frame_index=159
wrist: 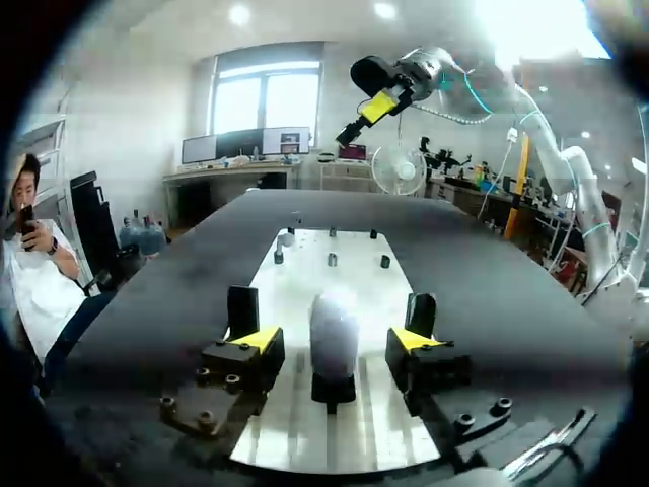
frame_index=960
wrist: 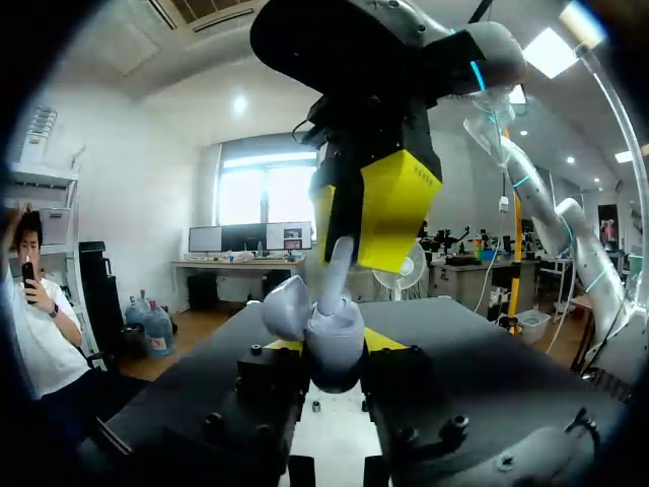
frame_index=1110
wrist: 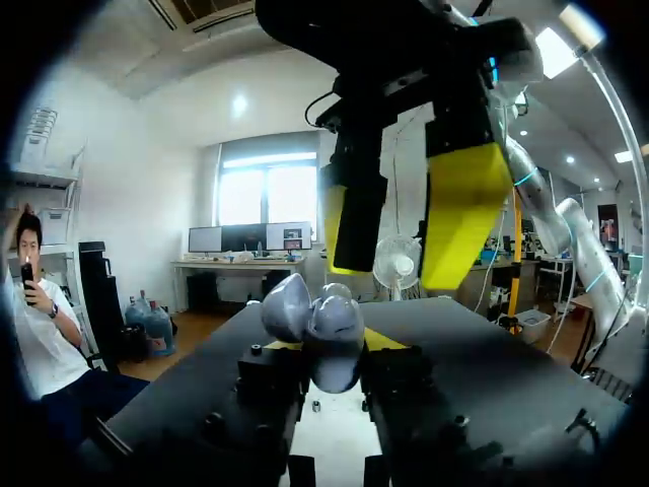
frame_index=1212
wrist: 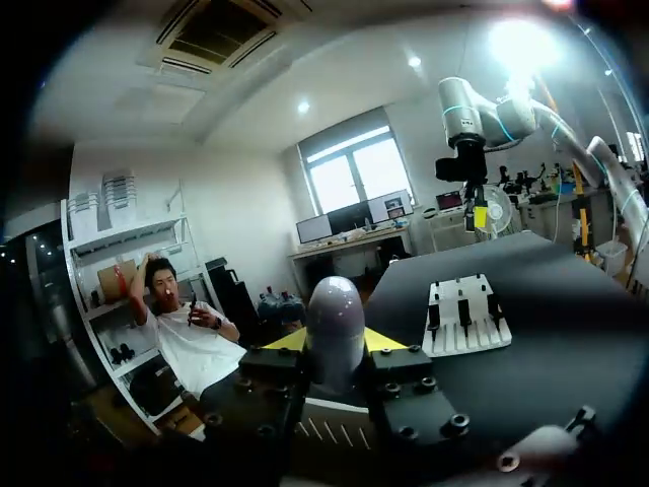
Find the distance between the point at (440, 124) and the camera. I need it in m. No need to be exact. Maybe 2.39 m.
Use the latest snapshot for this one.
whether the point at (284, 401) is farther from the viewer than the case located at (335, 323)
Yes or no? no
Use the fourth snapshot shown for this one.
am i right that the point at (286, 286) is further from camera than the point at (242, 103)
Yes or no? yes
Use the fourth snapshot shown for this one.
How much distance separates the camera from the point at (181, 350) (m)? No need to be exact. Looks like 0.69 m.
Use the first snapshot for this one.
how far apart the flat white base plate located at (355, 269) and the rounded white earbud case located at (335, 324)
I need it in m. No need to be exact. Roughly 0.15 m in a straight line.
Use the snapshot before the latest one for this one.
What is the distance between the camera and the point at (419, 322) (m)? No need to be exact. The camera is 0.48 m from the point at (419, 322).
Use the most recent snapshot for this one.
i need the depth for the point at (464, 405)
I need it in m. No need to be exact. 0.17 m, roughly.
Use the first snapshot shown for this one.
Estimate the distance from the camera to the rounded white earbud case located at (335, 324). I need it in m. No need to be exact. The depth is 0.09 m.
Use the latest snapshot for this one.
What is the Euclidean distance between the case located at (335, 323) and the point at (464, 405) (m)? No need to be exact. Around 0.23 m, point to point.
